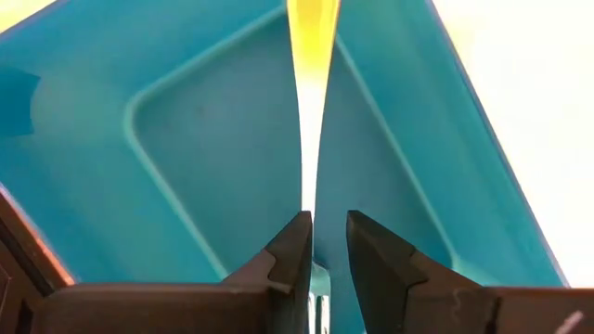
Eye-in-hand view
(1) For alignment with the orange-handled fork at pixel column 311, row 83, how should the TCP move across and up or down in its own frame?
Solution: left: 0.6 centimetres and up: 4.8 centimetres
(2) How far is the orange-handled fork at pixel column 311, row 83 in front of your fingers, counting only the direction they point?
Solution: 0.7 centimetres
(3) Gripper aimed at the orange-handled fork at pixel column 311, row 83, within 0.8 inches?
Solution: no
